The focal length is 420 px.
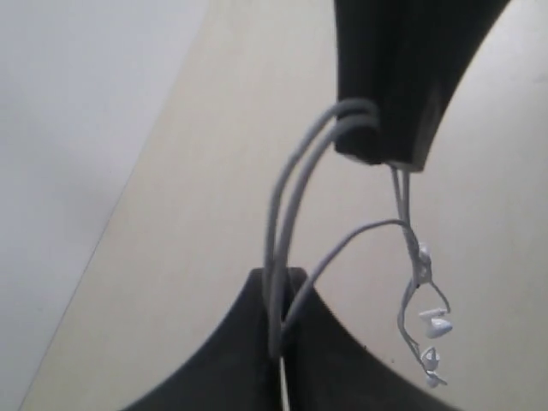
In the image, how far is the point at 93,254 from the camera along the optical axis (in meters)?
0.72

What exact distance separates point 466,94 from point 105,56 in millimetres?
583

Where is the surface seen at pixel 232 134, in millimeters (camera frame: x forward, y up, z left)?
(739, 92, 70)

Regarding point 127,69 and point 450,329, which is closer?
point 450,329

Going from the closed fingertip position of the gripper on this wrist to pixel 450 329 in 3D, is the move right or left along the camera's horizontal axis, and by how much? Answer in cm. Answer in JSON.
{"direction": "right", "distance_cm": 18.0}

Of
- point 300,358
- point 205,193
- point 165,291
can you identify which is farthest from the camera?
point 205,193

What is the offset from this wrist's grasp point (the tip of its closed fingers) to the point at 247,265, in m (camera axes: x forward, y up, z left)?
(0.462, -0.078, 0.036)

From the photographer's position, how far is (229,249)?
60.9 centimetres

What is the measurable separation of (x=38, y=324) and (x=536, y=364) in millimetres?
647

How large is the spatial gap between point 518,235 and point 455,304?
10.2 cm

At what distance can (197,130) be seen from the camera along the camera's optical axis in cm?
78.3

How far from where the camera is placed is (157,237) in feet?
2.23

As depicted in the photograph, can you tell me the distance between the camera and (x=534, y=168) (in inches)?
19.38

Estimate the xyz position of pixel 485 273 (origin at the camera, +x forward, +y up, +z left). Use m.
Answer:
(0.454, -0.093, -0.227)

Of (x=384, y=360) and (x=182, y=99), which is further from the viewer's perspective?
(x=182, y=99)

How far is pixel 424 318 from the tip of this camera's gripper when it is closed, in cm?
38.4

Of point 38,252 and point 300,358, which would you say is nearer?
point 300,358

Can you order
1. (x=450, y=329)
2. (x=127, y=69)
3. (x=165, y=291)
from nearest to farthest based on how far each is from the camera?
(x=450, y=329)
(x=165, y=291)
(x=127, y=69)

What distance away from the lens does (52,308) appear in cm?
66.1

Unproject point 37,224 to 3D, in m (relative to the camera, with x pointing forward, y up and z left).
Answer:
(0.635, -0.057, 0.351)

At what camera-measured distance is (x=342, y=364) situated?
7.1 centimetres

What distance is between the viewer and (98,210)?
2.403ft

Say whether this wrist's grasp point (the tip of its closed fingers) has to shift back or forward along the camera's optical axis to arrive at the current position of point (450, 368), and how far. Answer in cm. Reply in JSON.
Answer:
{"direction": "forward", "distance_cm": 30.1}

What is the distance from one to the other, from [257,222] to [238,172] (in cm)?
10.7

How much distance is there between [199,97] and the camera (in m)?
0.83

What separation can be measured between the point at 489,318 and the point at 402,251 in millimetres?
113

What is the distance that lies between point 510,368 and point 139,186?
61.4 cm
